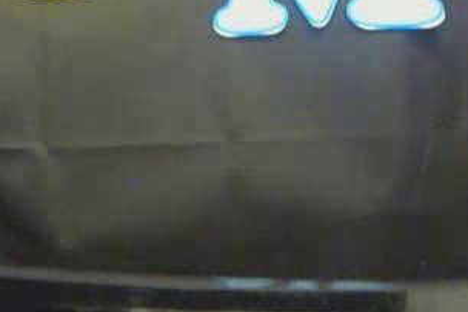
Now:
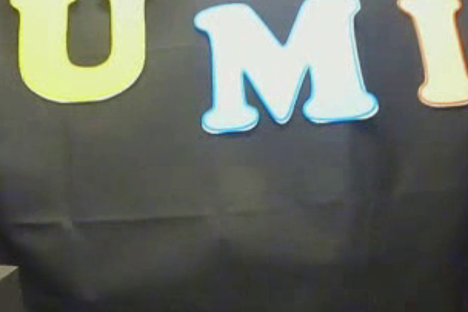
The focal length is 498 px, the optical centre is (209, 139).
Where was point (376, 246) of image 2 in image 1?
[429, 196]
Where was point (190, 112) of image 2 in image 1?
[198, 10]
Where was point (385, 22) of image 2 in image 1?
out of view
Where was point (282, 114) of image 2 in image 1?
[319, 15]
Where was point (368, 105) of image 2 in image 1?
[431, 10]
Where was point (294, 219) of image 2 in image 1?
[328, 154]
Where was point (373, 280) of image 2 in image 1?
[421, 239]
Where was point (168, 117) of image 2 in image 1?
[170, 16]
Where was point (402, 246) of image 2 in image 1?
[460, 198]
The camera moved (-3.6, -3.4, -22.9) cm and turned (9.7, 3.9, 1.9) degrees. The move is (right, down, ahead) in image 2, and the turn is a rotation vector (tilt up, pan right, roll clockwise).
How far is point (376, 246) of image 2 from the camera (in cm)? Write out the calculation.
Same point in image 1: (429, 196)
Lens distortion: too large to triangulate
Estimated depth ≈ 97.2 cm
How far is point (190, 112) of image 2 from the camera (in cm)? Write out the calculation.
Same point in image 1: (198, 10)
Lens distortion: too large to triangulate
Estimated depth ≈ 100.3 cm
